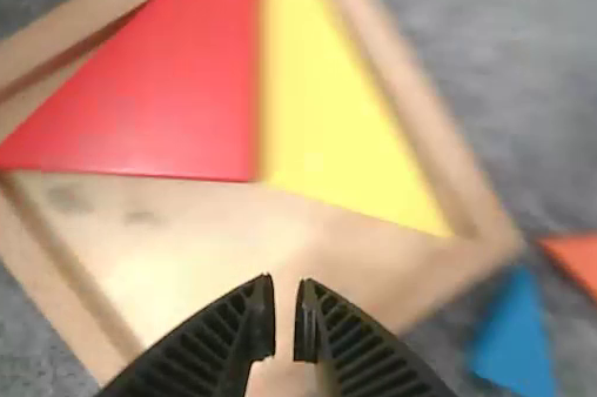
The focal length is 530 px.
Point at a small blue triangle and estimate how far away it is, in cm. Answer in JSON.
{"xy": [516, 338], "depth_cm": 16.0}
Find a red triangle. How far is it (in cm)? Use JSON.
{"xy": [165, 92], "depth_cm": 13.8}
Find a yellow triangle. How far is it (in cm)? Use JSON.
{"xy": [328, 127], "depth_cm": 14.5}
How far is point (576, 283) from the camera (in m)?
0.168
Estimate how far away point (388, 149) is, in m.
0.148
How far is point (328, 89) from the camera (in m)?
0.145
